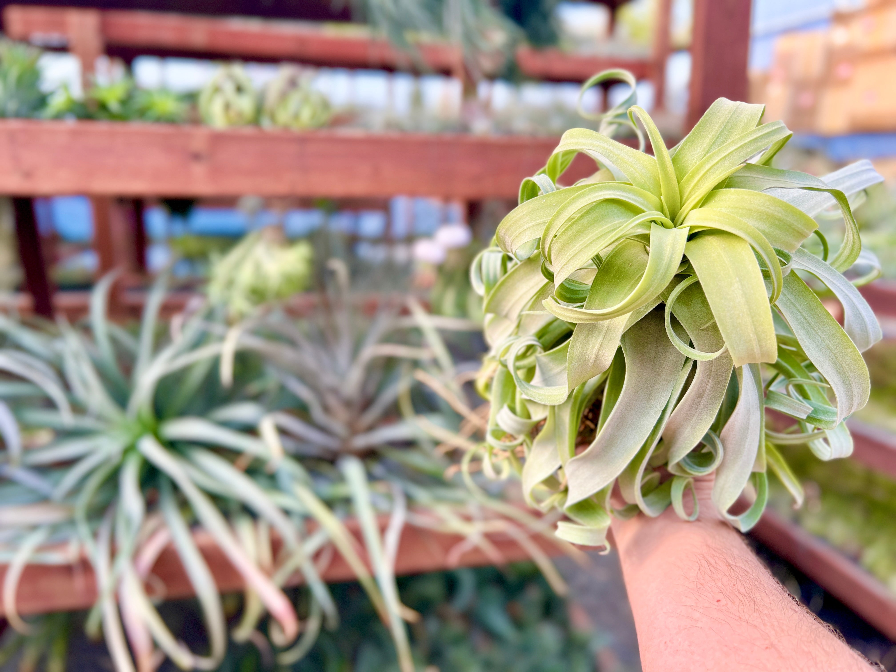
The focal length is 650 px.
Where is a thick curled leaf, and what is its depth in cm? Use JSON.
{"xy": [628, 409], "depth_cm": 47.1}
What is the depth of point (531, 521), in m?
1.00
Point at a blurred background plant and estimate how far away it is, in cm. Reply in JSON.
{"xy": [260, 271], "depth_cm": 116.4}
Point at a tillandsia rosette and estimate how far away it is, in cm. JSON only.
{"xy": [670, 322], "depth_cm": 46.2}
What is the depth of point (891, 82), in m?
1.70
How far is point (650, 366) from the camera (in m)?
0.47
